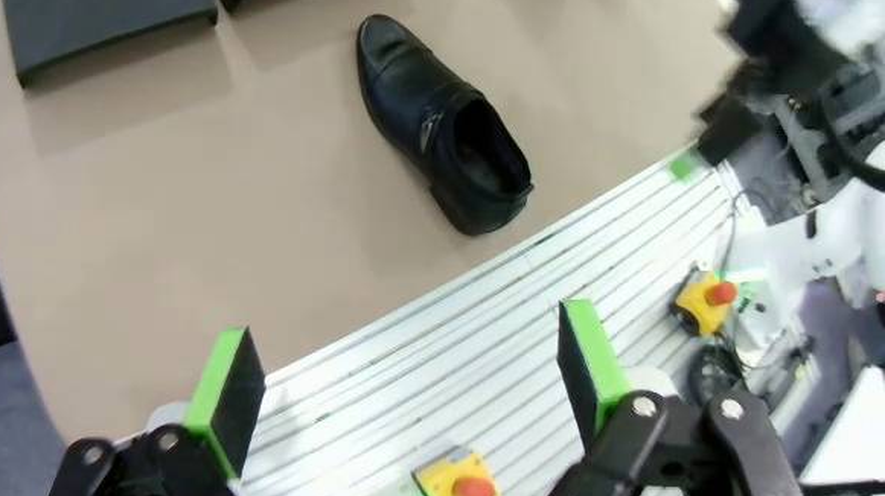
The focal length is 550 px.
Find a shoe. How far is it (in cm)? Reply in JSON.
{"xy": [444, 122], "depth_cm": 52.4}
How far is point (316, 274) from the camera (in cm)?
52.0
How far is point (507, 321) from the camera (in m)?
0.715
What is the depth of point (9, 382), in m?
1.053
